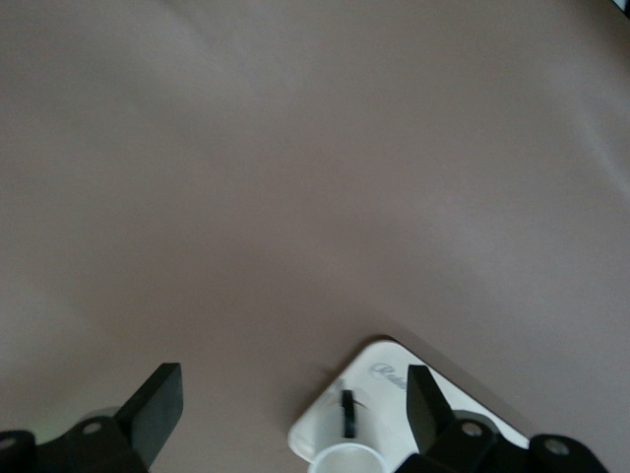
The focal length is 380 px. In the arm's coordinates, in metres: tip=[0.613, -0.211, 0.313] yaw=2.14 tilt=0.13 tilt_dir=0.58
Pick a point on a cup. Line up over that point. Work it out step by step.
Cup: pixel (346, 428)
Spot straight below the gripper: (309, 236)
Offset right in the picture: about 0.040 m
Offset up in the picture: about -0.218 m
Picture right, in the arm's axes = (cos(yaw), sin(yaw)) = (cos(2.14), sin(2.14)) = (-0.539, 0.842)
Picture up, in the arm's axes = (-sin(yaw), cos(yaw)) = (-0.842, -0.539)
Move = offset right * picture right + offset up * picture up = 0.040 * (-0.539, 0.842) + (-0.218) * (-0.842, -0.539) = (0.162, 0.151) m
Target = tip + move = (0.613, -0.211) + (0.162, 0.151) = (0.775, -0.060) m
Length of the move = sqrt(0.162^2 + 0.151^2) = 0.221 m
Lined up before moving (within 0.02 m)? 0.221 >= 0.02, so no
